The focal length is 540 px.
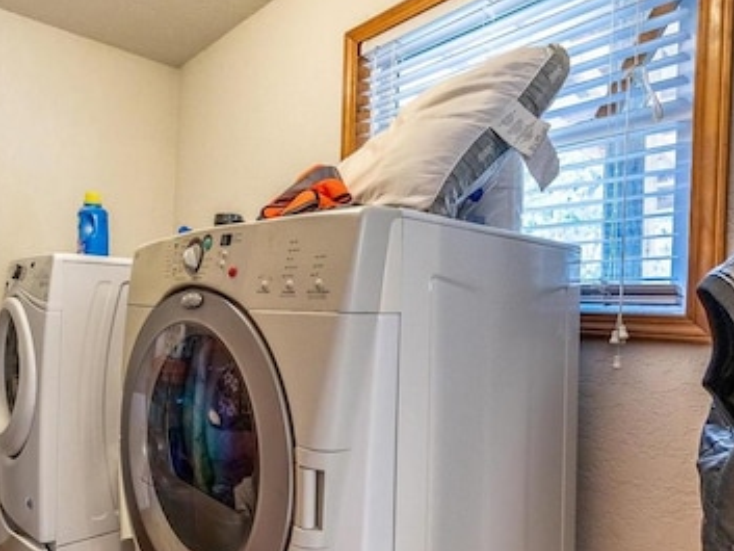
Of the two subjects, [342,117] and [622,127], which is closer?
[622,127]

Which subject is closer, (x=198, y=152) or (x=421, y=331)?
(x=421, y=331)

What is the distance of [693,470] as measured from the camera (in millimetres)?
1153

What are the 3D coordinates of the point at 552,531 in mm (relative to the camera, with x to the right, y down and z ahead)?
(346, 504, 1138)

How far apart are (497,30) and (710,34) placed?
51cm

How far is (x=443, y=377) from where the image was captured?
0.86 meters

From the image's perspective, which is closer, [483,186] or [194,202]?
[483,186]

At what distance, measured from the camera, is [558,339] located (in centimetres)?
116

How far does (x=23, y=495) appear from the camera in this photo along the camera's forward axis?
1.54 m

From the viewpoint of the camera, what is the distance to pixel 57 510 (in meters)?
1.49

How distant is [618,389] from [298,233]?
817mm

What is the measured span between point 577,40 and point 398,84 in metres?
0.53

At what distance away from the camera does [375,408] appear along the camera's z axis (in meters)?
0.75

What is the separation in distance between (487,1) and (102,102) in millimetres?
1712

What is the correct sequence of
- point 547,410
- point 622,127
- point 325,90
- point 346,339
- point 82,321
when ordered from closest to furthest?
point 346,339, point 547,410, point 622,127, point 82,321, point 325,90

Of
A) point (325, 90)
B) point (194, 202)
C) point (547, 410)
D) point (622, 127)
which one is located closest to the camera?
point (547, 410)

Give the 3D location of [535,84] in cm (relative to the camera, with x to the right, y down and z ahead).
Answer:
(30, -36, 115)

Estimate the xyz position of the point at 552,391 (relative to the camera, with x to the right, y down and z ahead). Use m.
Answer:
(0.34, 0.23, 1.13)

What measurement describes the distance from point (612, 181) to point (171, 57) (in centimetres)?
208

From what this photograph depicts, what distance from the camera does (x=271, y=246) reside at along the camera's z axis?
2.73ft

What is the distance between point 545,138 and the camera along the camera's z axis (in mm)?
1193

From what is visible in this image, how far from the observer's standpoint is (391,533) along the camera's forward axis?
2.53 feet

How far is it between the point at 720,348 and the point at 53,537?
172 centimetres
